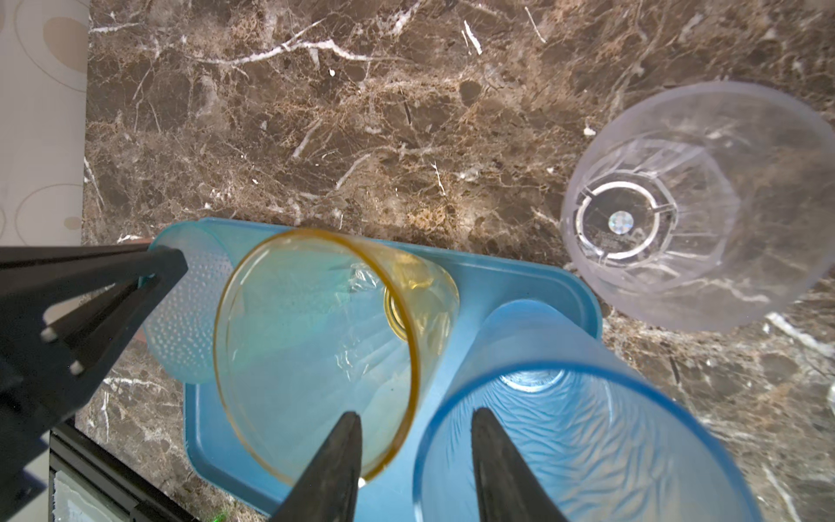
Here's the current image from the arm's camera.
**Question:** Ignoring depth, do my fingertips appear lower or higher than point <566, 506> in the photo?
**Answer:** higher

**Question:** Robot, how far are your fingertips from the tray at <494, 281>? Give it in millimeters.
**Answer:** 135 millimeters

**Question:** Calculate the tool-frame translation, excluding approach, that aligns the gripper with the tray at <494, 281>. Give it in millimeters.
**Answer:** 58 millimeters right, then 22 millimeters down

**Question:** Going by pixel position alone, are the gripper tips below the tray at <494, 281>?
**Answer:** yes

